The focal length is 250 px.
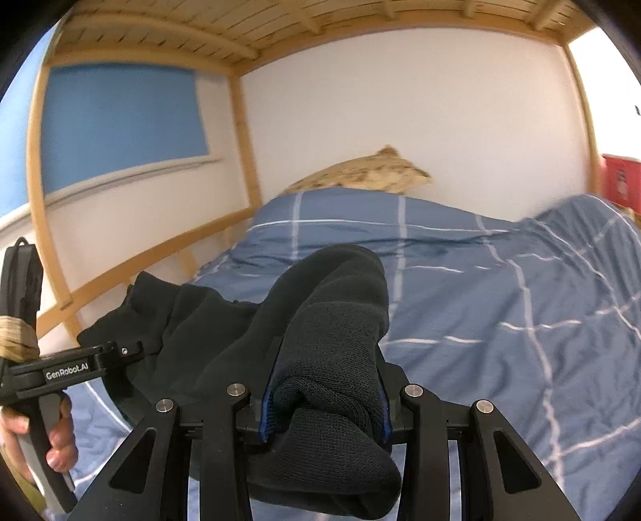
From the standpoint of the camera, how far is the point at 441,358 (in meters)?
0.359

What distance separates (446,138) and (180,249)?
1.223 m

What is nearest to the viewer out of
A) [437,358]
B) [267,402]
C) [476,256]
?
[267,402]

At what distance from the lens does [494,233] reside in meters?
0.742

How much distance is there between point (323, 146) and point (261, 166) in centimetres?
38.9

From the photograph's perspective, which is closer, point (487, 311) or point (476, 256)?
point (487, 311)

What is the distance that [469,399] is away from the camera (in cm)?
27.6

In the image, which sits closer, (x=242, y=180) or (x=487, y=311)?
(x=487, y=311)

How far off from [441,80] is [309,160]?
777mm

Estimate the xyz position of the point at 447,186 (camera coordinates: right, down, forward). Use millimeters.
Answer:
(554, -400, 958)

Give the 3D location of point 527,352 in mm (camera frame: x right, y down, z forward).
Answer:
(352, 133, 305)

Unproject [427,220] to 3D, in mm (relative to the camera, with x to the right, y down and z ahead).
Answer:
(341, -183, 753)

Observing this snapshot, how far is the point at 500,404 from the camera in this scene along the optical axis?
0.249 m

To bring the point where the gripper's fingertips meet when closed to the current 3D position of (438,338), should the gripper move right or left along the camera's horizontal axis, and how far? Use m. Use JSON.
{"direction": "right", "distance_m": 0.199}

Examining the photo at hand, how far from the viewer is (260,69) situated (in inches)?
39.44

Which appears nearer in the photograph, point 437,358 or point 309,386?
point 309,386

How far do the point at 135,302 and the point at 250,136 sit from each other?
1.337 meters

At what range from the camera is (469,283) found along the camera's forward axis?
487 millimetres

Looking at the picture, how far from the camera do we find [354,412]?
0.073 m

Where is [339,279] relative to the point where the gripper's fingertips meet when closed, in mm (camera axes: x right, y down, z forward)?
(8, -34, 7)

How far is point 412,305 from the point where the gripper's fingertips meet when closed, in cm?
39.0

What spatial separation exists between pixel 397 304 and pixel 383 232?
0.315m

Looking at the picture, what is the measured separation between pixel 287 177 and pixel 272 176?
0.324 ft

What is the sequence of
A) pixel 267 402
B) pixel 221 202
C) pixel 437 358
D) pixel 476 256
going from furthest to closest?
1. pixel 221 202
2. pixel 476 256
3. pixel 437 358
4. pixel 267 402

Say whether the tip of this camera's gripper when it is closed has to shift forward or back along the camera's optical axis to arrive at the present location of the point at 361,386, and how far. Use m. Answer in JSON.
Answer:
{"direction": "back", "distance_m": 0.052}

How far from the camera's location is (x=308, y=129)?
1083 millimetres

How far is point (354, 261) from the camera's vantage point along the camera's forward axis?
15.2 cm
